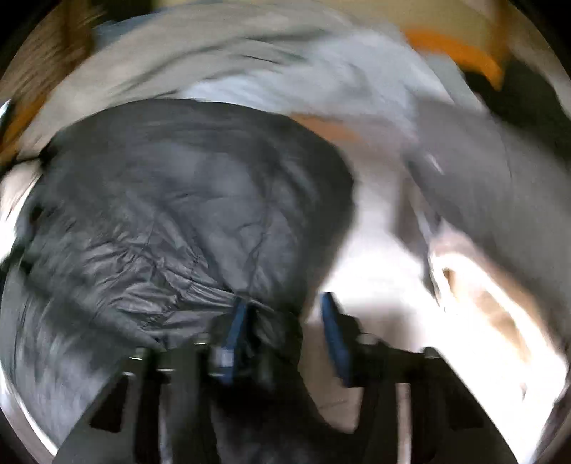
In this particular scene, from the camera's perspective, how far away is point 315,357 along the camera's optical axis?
125 mm

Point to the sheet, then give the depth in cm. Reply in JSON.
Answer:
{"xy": [375, 232], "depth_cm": 18.3}

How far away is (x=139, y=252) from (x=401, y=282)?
205 millimetres

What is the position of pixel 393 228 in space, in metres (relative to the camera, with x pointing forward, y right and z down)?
(0.184, 0.100, -0.011)

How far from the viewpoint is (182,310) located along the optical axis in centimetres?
12.1

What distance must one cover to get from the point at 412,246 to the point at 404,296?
0.167 ft

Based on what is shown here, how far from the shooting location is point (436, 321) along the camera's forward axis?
0.132 metres

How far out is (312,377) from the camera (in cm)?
11.7

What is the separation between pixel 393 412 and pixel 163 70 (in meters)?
0.648

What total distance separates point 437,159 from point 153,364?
149 millimetres

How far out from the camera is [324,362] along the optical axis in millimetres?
122

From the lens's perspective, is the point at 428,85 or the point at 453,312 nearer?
the point at 453,312

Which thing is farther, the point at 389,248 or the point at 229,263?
the point at 389,248

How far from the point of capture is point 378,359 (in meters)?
0.065

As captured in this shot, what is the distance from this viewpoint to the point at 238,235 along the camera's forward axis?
138mm

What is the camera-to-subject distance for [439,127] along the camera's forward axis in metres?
0.088

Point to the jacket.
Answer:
(178, 200)

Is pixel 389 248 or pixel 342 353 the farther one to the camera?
pixel 389 248

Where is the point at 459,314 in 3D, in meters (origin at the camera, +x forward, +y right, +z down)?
(0.126, 0.139, 0.059)
